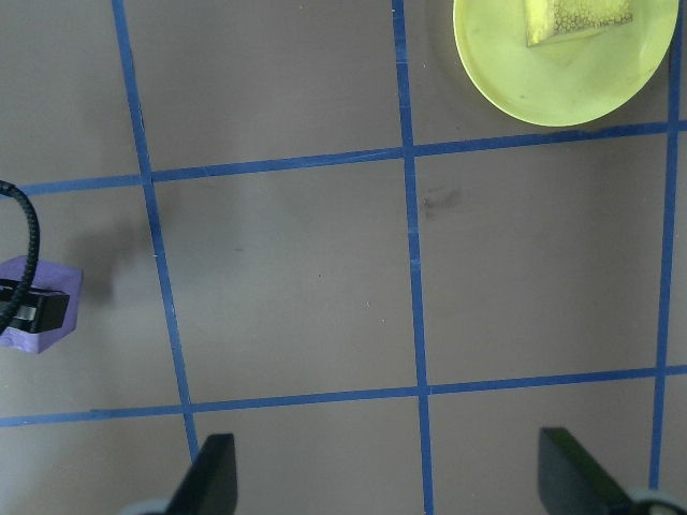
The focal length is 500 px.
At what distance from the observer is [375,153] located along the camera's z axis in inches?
17.98

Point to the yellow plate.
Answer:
[503, 64]

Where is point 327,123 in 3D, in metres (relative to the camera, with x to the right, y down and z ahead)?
(-0.018, -0.121, 0.451)

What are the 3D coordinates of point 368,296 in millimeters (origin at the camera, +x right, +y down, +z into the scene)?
(21, 39, 488)

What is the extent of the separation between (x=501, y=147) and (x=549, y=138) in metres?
0.043

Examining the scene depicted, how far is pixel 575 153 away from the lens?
453mm

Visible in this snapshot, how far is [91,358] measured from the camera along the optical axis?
509mm

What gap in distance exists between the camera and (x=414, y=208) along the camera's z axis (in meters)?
0.468

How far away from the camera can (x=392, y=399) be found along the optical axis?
0.513 m

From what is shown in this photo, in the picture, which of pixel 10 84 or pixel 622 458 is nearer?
pixel 10 84

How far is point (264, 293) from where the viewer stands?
0.489 m

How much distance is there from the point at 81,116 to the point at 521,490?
0.582m

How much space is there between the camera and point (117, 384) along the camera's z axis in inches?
20.28

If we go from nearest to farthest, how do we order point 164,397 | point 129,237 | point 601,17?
1. point 601,17
2. point 129,237
3. point 164,397

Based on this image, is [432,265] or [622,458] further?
[622,458]

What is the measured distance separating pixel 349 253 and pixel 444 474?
0.866 feet

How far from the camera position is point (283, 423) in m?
0.522

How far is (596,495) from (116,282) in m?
0.474
